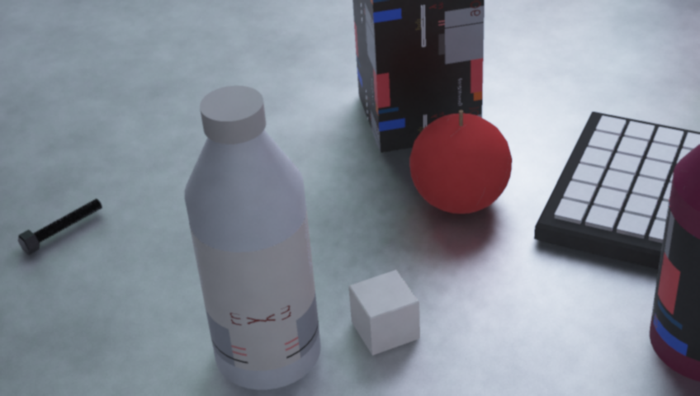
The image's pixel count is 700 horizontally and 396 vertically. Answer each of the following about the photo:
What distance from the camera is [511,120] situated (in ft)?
2.613

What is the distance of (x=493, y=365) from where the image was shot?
61.8 cm

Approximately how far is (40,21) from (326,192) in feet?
1.137

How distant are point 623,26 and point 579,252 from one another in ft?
0.890

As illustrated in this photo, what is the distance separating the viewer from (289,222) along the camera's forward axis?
554mm

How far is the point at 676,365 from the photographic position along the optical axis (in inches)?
23.79

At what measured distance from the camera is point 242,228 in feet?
1.779

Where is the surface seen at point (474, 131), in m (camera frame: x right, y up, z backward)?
(0.075, 0.040, -0.689)

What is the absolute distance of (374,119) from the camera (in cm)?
77.5

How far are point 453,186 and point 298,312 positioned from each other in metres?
0.146

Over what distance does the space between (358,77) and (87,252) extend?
233mm

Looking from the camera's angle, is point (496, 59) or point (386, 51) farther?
point (496, 59)

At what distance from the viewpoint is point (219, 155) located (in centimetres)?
53.6

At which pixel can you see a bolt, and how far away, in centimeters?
[64,222], 72.3 centimeters

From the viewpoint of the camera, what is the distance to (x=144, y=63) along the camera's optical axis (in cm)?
88.4

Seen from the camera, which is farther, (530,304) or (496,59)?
(496,59)

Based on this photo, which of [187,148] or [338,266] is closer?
[338,266]

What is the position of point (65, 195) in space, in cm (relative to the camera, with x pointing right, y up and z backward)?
(-19.0, 0.2, -75.9)
